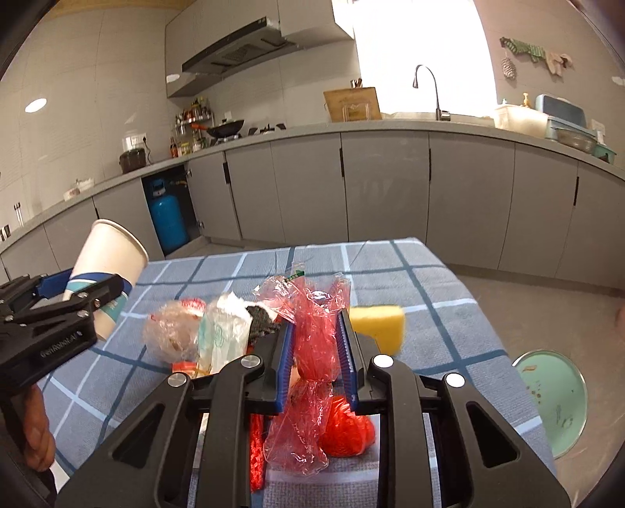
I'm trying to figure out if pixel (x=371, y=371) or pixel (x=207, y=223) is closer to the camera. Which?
Pixel (x=371, y=371)
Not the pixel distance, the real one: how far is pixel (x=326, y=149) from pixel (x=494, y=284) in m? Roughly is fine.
1.13 meters
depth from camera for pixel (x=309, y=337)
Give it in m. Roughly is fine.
0.11 meters
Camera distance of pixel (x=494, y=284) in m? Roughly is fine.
1.00 meters
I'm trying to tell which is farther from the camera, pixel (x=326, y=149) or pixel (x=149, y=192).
Pixel (x=149, y=192)
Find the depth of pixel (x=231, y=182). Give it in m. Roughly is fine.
1.52 meters
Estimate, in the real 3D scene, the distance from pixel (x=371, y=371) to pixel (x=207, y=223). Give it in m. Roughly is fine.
1.99 meters
